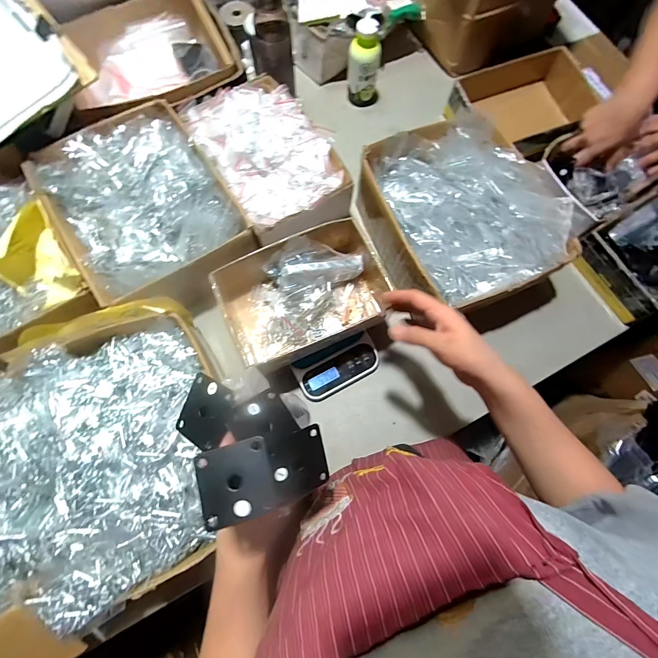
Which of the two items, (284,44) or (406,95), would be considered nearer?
(284,44)

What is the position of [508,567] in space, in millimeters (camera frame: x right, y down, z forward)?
(113, 150, 214)

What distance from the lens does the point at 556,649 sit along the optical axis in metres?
0.177

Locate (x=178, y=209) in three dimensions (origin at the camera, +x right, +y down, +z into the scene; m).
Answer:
(-0.251, -0.199, 0.568)

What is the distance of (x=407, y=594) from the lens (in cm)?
22.1

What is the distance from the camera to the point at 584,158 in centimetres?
62.3

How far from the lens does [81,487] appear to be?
0.391m

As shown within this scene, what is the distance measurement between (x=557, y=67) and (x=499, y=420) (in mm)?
758

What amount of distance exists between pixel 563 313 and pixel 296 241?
515mm

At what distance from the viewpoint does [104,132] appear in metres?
0.575

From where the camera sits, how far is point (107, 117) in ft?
1.895

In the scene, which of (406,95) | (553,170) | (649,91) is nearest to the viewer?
(649,91)

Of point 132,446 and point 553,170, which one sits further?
point 553,170

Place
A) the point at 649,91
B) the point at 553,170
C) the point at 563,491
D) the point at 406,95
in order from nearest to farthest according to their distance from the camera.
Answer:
the point at 563,491, the point at 649,91, the point at 553,170, the point at 406,95

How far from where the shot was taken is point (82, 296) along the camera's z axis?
1.631 ft

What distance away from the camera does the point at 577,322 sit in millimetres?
641

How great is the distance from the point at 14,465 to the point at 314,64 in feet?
2.841

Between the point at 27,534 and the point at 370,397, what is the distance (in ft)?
1.564

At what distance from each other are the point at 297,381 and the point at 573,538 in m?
0.413

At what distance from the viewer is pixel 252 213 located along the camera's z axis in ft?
1.871

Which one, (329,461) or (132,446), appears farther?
(329,461)

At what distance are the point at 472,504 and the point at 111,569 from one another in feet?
1.353

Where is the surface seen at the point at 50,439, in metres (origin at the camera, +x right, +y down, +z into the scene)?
(-0.323, 0.128, 0.395)
